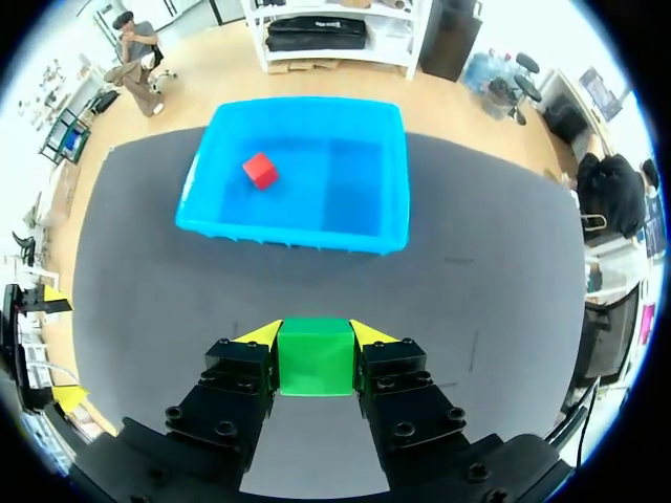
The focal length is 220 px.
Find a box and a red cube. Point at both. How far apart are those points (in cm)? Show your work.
Box: pixel (299, 174), depth ≈ 27.0 cm
Red cube: pixel (259, 171), depth ≈ 24.0 cm
Offset in the image plane ≈ 4.4 cm
Depth offset = 27.0 - 24.0 = 3.0 cm
Total distance = √(offset in the image plane² + depth offset²) = √(4.4² + 3.0²) = 5.3 cm
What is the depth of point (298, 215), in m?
0.259
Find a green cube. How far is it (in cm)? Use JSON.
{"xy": [316, 355], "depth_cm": 9.1}
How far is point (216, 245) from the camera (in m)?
0.258
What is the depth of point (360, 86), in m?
1.195
